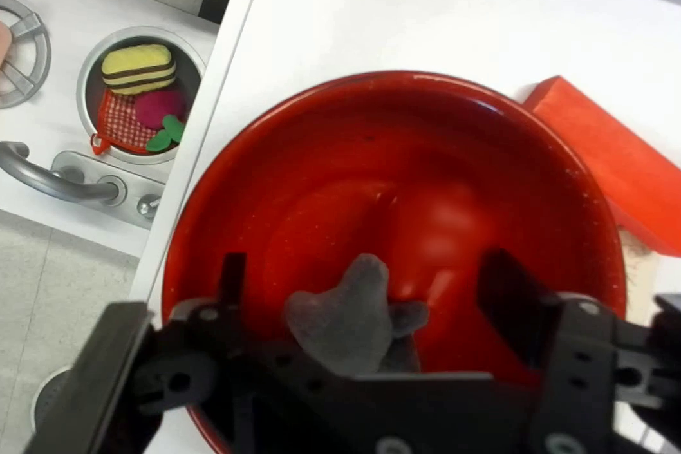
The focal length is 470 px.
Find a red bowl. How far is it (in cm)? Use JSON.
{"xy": [398, 166], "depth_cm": 19.2}
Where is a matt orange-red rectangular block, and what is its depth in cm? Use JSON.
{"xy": [647, 187], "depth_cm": 20.4}
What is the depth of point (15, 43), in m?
0.565
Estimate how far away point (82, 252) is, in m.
1.066
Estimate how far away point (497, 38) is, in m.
0.214
